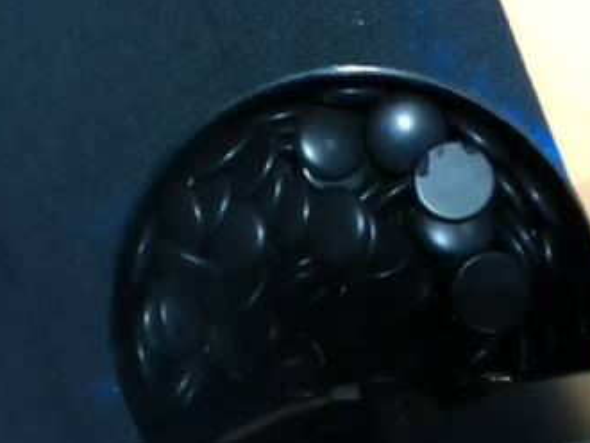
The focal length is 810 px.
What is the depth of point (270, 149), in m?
0.218
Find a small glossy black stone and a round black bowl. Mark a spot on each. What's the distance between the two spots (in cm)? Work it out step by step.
Small glossy black stone: pixel (328, 133), depth ≈ 21.7 cm
Round black bowl: pixel (419, 345), depth ≈ 21.9 cm
Difference in the image plane ≈ 6.3 cm
Depth difference = 21.9 - 21.7 = 0.2 cm
Straight-line distance = √(difference in the image plane² + depth difference²) = √(6.3² + 0.2²) = 6.3 cm
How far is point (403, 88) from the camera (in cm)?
21.0
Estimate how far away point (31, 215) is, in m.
0.262
